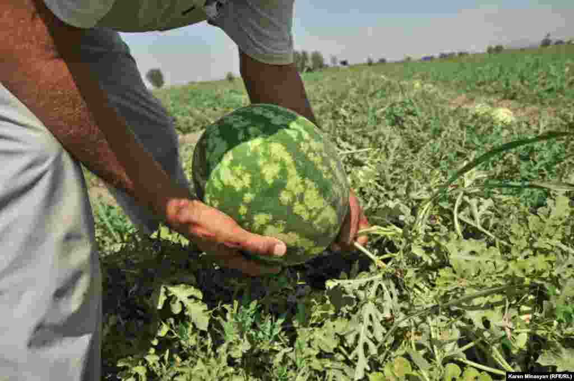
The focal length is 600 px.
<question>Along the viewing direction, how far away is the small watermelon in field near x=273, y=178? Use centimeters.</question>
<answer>around 84.4 cm</answer>
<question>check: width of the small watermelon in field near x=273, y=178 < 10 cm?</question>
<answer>no</answer>
